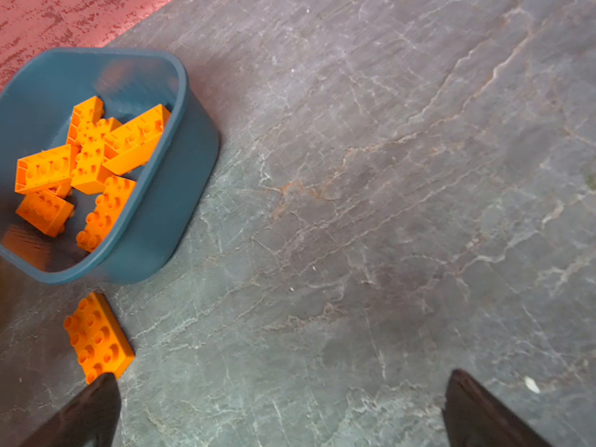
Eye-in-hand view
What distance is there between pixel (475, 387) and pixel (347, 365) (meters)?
0.103
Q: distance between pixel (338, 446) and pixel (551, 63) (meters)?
0.234
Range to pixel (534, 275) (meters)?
0.170
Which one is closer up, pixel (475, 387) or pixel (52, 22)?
pixel (475, 387)
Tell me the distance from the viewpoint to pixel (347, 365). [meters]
0.184
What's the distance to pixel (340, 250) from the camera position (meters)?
0.206
